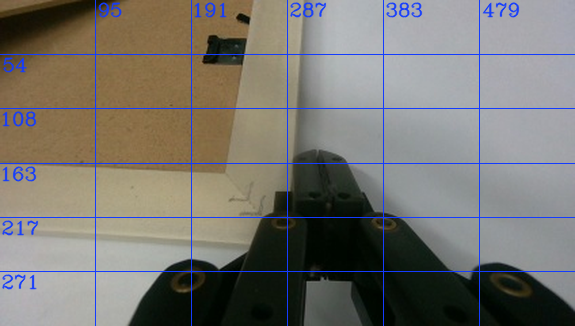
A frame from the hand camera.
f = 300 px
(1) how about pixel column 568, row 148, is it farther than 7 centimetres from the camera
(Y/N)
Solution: Y
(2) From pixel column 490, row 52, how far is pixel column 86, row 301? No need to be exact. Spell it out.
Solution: twenty-four centimetres
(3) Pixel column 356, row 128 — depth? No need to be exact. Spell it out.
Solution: sixteen centimetres
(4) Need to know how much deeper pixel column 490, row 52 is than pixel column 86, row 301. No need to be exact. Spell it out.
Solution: five centimetres
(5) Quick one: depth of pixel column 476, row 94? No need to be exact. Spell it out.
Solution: sixteen centimetres
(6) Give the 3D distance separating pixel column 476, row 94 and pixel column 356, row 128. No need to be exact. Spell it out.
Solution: seven centimetres
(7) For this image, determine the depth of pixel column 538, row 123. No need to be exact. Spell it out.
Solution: fifteen centimetres
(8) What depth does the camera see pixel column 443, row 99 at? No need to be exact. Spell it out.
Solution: sixteen centimetres
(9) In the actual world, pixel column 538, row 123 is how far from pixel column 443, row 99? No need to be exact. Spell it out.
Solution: five centimetres
